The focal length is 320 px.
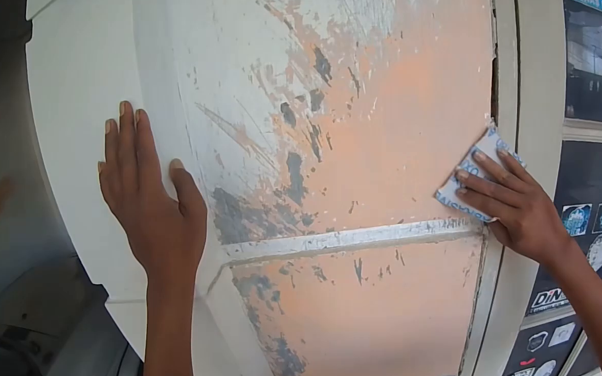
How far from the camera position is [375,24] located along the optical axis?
26.4cm

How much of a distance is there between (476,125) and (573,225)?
26.0cm

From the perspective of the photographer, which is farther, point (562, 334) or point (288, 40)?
point (562, 334)

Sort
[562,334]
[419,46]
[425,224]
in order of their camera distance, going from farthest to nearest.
[562,334] → [425,224] → [419,46]

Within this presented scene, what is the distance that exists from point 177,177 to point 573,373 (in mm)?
952

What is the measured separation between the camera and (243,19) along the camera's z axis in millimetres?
270

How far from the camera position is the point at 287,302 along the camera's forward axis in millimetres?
383

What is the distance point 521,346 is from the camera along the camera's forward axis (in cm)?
43.9

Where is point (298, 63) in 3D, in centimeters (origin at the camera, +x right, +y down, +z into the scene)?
(-0.6, -11.8, 28.3)

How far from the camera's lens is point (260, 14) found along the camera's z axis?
0.267m

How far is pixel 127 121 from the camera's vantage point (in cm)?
22.9

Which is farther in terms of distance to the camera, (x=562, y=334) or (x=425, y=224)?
(x=562, y=334)

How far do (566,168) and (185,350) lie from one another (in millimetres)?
2724

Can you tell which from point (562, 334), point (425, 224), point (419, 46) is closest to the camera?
point (419, 46)

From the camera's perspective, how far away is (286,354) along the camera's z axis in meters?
0.421

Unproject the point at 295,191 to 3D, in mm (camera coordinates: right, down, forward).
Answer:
(-6, 4, 329)

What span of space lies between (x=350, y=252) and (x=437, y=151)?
0.150 metres

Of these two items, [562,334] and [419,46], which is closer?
[419,46]

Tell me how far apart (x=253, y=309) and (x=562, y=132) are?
462 mm

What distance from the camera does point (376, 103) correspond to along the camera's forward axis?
29.1 centimetres

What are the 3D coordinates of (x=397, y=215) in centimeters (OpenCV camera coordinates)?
(10.5, 2.9, 33.2)

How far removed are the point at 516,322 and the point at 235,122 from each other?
20.46 inches

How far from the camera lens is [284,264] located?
36.1 cm
